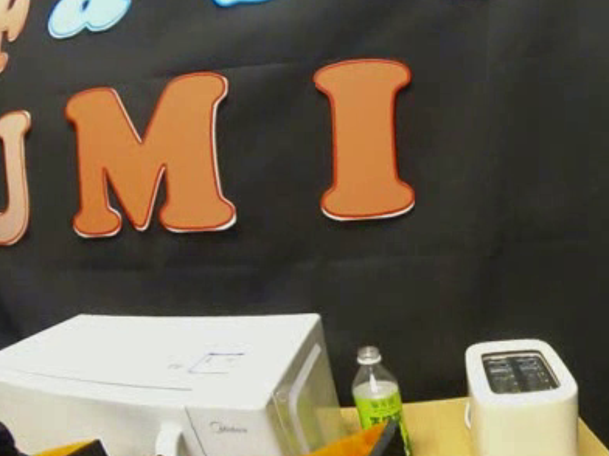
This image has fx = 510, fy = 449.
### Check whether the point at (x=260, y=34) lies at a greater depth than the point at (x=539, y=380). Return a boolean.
True

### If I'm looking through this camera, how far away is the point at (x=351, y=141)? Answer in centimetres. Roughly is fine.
88 cm

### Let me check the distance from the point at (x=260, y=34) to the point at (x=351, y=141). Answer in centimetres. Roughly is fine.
30 cm

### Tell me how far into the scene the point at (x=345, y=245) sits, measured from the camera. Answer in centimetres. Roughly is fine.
91 cm

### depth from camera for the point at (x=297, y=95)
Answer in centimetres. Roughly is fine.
89 cm

